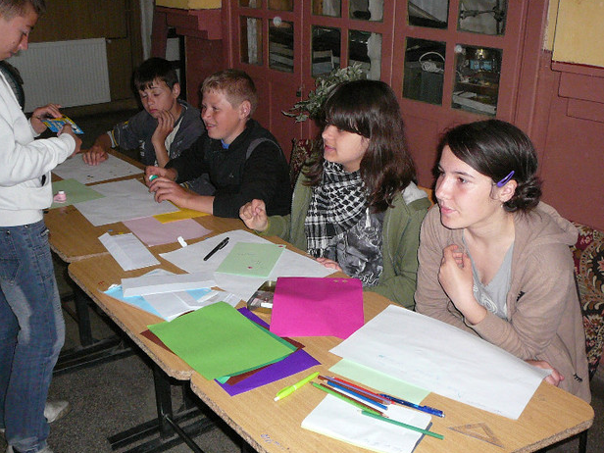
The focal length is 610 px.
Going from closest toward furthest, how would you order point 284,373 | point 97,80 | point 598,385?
1. point 284,373
2. point 598,385
3. point 97,80

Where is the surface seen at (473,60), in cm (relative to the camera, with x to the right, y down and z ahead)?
(77, -75, 273)

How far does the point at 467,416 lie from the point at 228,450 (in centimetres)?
129

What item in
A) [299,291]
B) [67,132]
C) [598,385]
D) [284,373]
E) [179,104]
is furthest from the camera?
[179,104]

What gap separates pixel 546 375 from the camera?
53.4 inches

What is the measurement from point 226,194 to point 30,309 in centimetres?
83

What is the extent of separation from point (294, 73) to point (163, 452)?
2.34 metres

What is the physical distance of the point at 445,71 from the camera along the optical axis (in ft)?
9.32

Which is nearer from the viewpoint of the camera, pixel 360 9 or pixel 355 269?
pixel 355 269

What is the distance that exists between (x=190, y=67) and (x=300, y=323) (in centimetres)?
344

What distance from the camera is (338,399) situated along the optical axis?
125 cm

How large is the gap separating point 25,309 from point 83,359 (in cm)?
100

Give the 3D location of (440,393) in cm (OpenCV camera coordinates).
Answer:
(29, 35, 127)

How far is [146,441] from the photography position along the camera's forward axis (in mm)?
2303

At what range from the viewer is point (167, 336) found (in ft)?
4.82

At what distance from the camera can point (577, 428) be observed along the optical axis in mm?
1182

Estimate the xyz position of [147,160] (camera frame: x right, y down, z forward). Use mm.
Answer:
(-826, -354, 3247)

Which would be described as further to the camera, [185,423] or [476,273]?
[185,423]

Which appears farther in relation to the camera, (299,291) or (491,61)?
(491,61)

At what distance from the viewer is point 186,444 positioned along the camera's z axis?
2217mm

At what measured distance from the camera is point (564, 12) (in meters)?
2.20

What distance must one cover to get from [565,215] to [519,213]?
996 millimetres

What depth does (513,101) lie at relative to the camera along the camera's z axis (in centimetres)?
256
